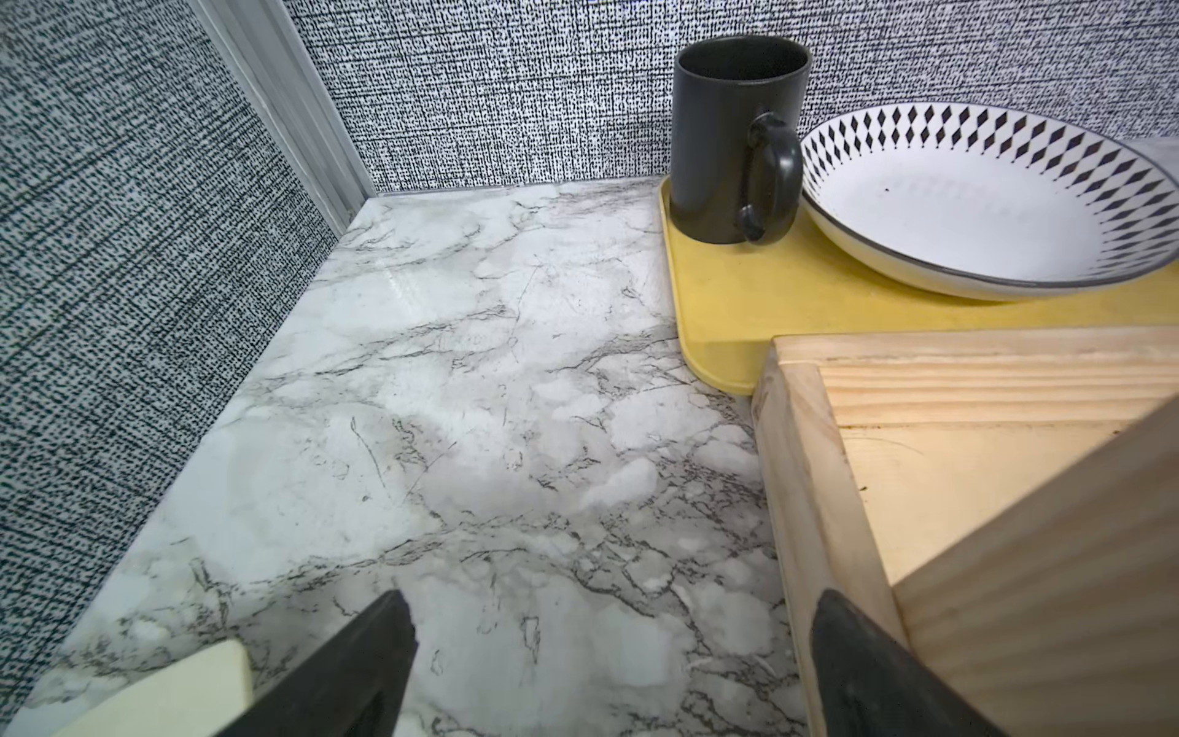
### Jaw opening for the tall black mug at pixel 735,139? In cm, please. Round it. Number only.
8

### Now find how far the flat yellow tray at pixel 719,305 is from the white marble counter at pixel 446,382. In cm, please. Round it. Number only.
17

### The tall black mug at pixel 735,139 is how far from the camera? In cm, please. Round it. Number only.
24

